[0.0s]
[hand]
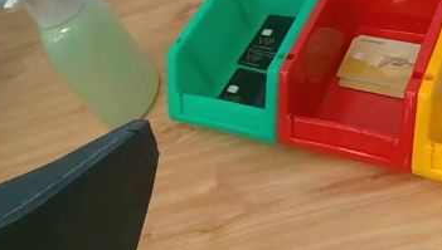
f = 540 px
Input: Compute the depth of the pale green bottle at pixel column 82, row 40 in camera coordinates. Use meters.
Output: 0.512 meters.
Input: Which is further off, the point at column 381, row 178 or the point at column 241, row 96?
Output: The point at column 241, row 96.
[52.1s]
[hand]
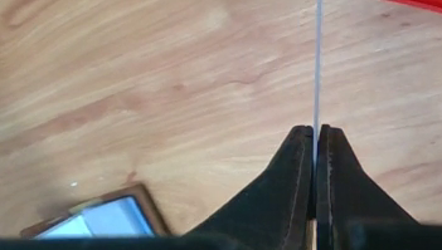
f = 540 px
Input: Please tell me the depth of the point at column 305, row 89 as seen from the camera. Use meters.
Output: 0.331 meters.
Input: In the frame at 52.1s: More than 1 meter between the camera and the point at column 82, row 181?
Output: No.
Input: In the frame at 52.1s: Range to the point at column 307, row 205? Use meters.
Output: 0.090 meters.
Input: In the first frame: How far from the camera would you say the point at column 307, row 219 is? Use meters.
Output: 0.455 meters.
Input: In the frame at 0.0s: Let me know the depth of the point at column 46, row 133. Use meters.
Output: 0.636 meters.
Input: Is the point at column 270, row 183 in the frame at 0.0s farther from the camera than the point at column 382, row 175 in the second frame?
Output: Yes.
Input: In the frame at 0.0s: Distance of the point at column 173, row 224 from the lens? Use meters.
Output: 0.503 meters.
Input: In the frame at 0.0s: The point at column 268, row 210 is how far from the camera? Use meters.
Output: 0.473 meters.
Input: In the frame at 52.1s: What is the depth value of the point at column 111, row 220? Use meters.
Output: 0.485 meters.
